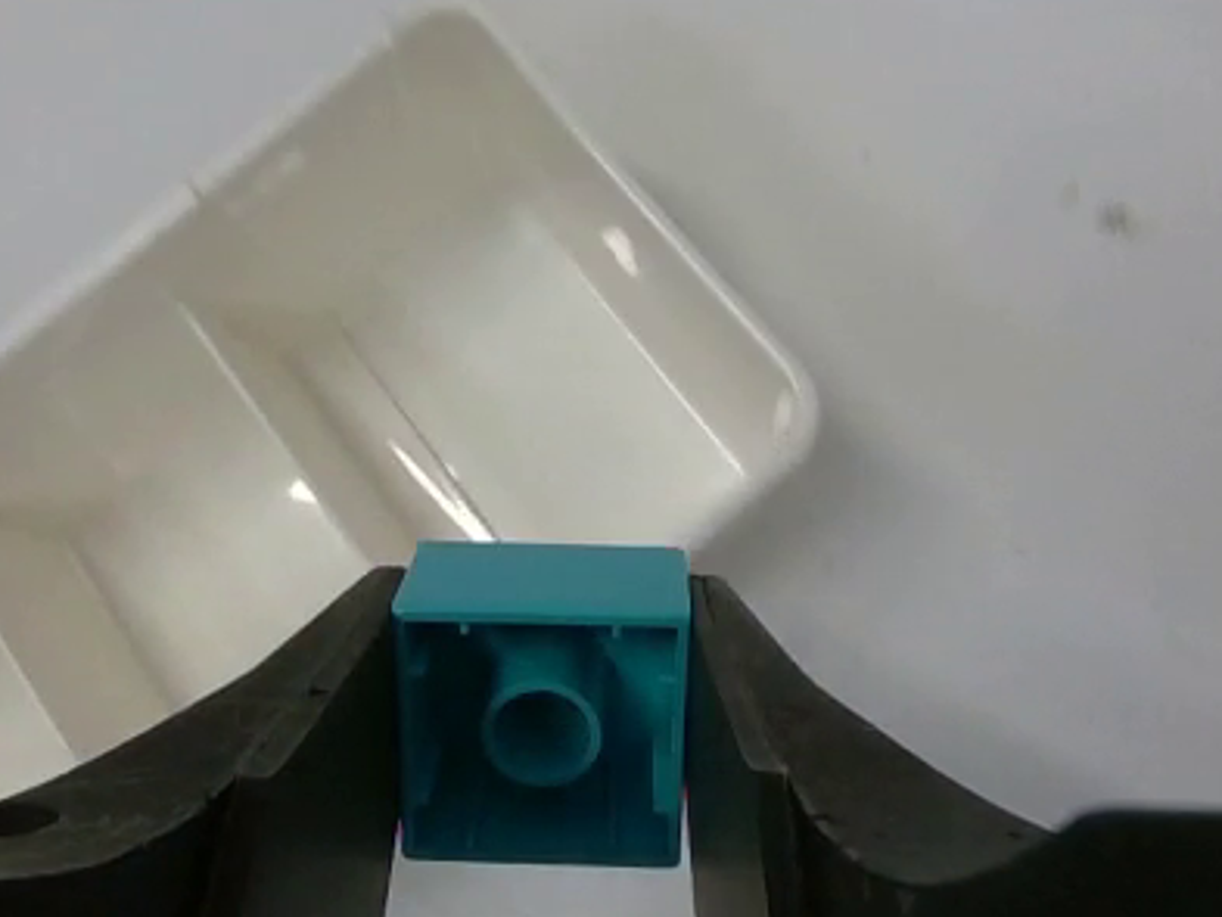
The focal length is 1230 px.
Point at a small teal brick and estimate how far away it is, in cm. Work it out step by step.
Location: (542, 660)
Endpoints: (534, 863), (543, 546)
Size in the image = √((543 − 534)² + (863 − 546)²) = 317 px
True size ≈ 3.5 cm
Distance from the camera = focal length × true size / size in the image = 1230 × 3.5 / 317 = 13.6 cm
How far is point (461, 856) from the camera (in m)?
0.136
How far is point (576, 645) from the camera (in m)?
0.131
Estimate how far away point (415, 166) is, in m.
0.333
